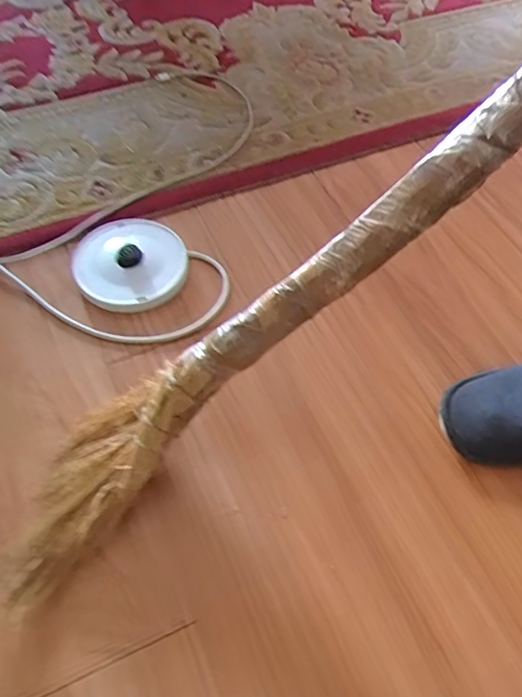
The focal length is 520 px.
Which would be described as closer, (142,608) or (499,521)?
(142,608)

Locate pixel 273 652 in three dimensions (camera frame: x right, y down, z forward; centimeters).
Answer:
(1.1, 27.8, 47.3)

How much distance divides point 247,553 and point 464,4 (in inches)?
47.43

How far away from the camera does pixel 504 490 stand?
566mm

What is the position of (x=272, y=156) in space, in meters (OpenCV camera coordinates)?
(0.019, -0.312, 0.842)

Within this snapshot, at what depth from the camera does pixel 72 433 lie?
0.57 meters

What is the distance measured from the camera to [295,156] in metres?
0.85

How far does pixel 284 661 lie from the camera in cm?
46.9

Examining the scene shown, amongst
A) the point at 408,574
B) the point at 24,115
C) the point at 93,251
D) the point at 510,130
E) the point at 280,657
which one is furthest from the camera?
the point at 24,115

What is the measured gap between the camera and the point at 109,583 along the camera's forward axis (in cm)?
49.1

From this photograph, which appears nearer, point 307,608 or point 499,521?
point 307,608

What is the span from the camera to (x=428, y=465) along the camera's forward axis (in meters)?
0.60

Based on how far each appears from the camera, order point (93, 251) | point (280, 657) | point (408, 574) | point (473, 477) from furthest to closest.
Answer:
point (93, 251) → point (473, 477) → point (408, 574) → point (280, 657)

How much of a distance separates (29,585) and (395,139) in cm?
82.1

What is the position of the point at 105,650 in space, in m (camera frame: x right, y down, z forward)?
(-0.140, 0.271, 0.465)

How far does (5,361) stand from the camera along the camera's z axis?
25.37 inches

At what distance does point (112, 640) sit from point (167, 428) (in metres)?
0.20

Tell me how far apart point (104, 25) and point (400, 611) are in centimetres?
113.9

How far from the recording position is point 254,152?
2.752ft

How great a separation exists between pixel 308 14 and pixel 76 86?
49.8 cm

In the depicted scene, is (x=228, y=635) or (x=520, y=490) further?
(x=520, y=490)

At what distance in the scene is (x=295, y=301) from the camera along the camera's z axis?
18.08 inches

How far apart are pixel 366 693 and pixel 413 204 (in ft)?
1.39
